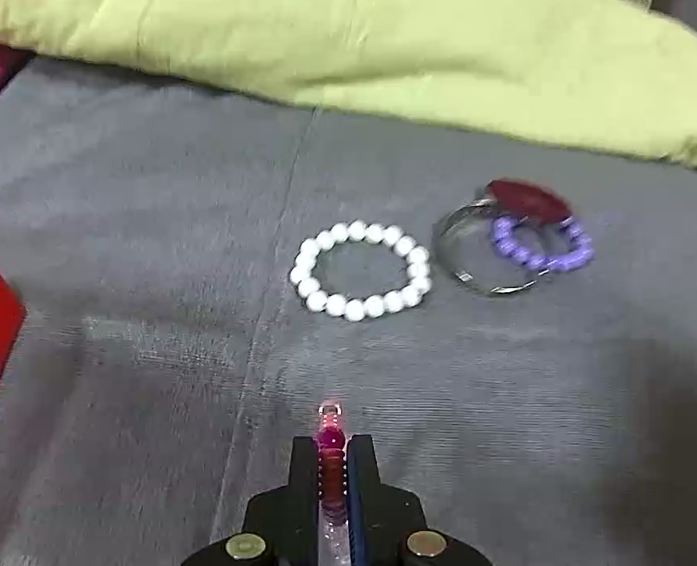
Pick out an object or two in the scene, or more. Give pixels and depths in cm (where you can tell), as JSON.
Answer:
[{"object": "silver bangle", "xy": [485, 256]}, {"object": "grey cover", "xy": [125, 224], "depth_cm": 25.5}, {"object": "white bead bracelet", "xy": [361, 270]}, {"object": "pale green blanket", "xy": [325, 25], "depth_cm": 30.9}, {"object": "purple bead bracelet", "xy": [544, 244]}, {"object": "dark red bangle", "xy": [524, 198]}]

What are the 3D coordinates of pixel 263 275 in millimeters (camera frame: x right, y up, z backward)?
(-41, 4, -237)

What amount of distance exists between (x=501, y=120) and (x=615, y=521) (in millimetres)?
286

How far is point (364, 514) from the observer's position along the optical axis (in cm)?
8.7

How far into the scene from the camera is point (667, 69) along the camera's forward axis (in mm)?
344

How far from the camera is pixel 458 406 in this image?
195 mm

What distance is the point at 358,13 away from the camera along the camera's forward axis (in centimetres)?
31.2

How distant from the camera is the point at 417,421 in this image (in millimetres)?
190

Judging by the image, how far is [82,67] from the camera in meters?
0.36

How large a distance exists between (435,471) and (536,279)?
122 mm

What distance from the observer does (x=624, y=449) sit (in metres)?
0.18

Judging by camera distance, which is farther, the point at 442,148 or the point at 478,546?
the point at 442,148

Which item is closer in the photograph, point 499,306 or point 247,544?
point 247,544

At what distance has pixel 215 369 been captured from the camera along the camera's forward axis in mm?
200

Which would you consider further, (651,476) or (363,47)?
(363,47)

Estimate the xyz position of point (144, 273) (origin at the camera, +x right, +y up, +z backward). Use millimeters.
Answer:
(-103, 6, -232)

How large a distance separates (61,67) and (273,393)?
36.3 cm
